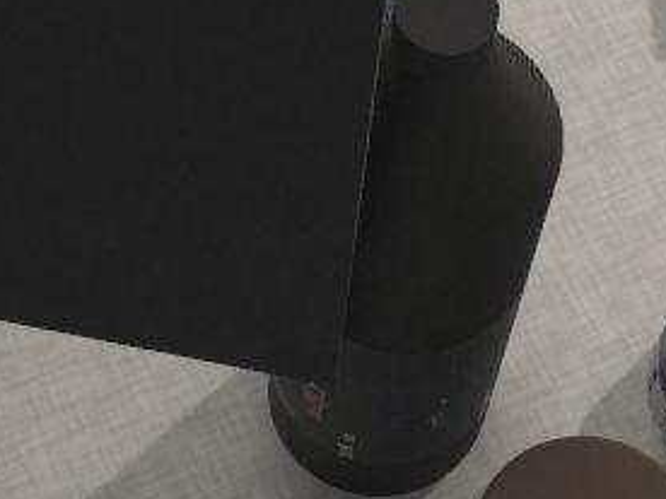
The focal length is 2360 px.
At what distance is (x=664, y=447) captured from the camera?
943 millimetres

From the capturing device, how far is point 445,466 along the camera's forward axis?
921 millimetres

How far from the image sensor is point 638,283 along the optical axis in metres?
0.97

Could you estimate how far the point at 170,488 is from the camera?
928 mm

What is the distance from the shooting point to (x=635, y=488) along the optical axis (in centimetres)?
81.5

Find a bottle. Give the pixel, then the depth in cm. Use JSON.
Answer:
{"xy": [433, 244], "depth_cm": 71.3}
